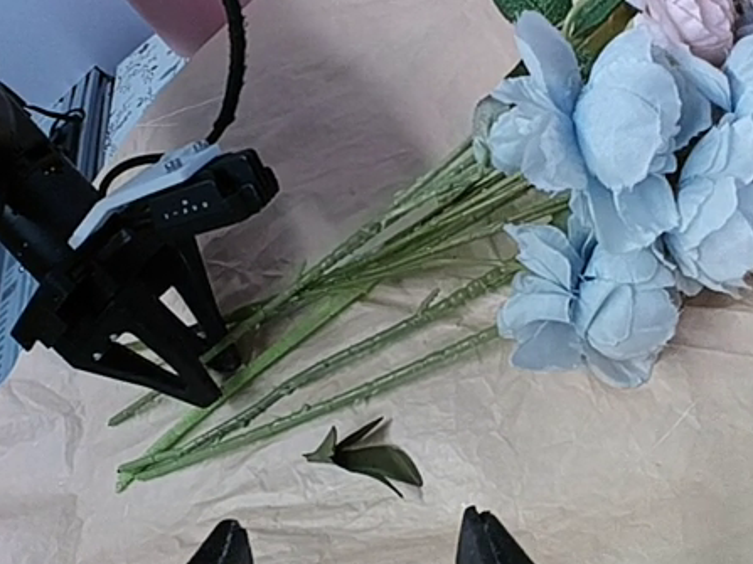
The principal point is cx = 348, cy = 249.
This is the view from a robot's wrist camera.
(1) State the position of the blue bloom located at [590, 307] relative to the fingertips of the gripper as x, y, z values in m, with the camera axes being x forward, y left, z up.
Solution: (0.089, -0.081, 0.033)
